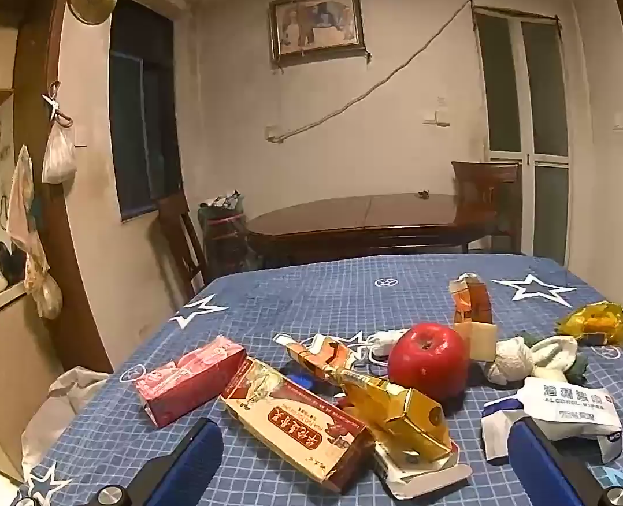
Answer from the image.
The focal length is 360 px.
**Question:** From the camera's point of view, how much farther is the point at (263, 98) than the point at (75, 190) in feet?
**Answer:** 3 feet.

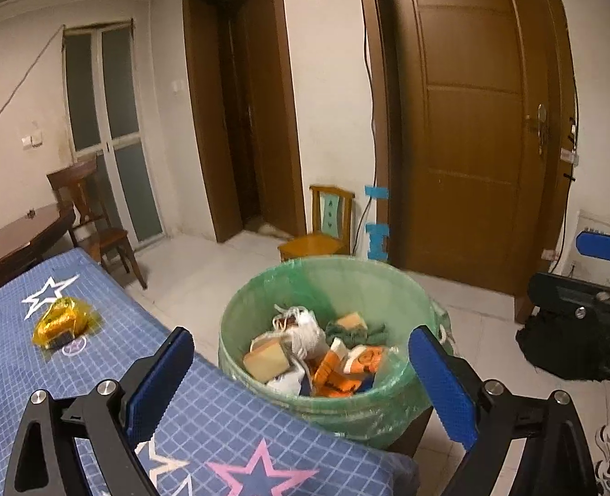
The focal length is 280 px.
**Question:** From the camera's point of view, how much farther is the point at (158, 221) than the point at (381, 62) in feet?
**Answer:** 4 feet.

